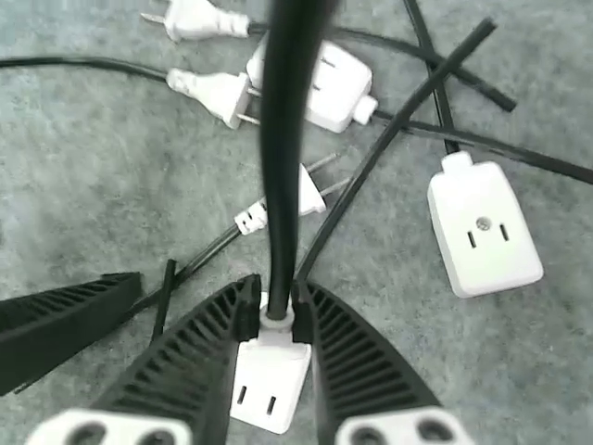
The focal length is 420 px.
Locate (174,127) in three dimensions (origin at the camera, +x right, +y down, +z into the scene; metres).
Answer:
(-0.064, -0.047, 0.204)

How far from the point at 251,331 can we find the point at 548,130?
0.498 feet

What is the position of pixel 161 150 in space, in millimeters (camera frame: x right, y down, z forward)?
(-70, -35, 203)

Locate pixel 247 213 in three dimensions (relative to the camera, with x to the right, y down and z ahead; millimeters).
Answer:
(-26, -4, 185)

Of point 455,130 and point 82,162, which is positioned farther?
point 82,162

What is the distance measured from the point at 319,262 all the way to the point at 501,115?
10.2 cm

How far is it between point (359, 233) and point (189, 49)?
4.90 inches

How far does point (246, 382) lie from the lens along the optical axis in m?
0.164

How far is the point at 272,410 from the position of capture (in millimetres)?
162

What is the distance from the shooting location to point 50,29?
22.2 cm

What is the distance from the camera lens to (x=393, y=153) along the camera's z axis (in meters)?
0.187

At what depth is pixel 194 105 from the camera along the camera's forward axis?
0.670 feet

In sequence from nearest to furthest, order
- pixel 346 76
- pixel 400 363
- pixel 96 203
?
pixel 400 363 → pixel 346 76 → pixel 96 203

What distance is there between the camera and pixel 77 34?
0.219 metres

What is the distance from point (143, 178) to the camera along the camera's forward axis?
0.203m

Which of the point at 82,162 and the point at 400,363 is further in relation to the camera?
the point at 82,162

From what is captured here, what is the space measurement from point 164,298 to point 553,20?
0.701 feet

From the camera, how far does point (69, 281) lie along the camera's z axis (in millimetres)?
201

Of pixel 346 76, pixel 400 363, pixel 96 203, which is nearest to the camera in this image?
pixel 400 363

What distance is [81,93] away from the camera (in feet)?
0.703

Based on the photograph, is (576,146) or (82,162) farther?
(82,162)

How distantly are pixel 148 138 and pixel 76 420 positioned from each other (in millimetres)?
158

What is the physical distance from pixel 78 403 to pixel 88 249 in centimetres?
7.1
